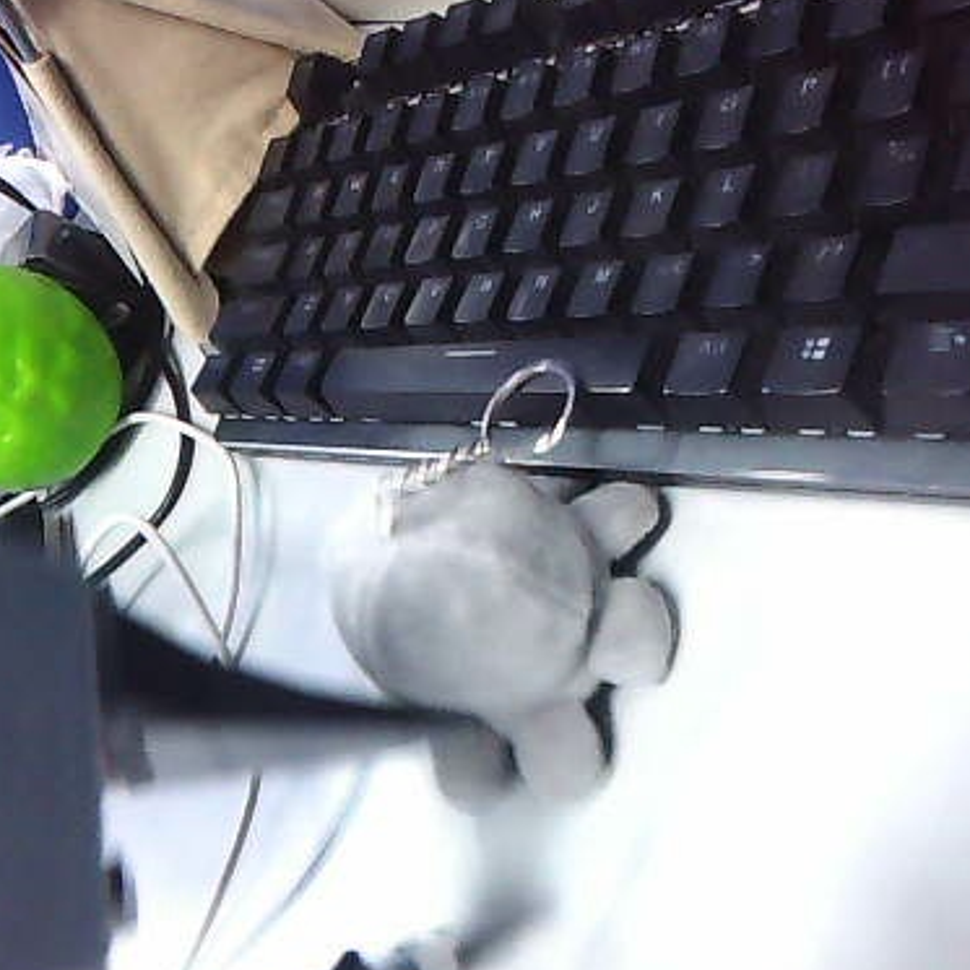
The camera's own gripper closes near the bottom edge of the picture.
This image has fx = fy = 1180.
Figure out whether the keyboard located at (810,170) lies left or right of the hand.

I'm going with right.

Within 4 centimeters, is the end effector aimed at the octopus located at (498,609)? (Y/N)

N.

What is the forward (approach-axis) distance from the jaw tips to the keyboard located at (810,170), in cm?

About 17.2 centimeters along the axis.

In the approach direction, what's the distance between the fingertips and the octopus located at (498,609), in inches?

About 5.0 inches along the axis.

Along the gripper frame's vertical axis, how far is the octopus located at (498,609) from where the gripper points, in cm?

Move the gripper 6.0 centimeters down.

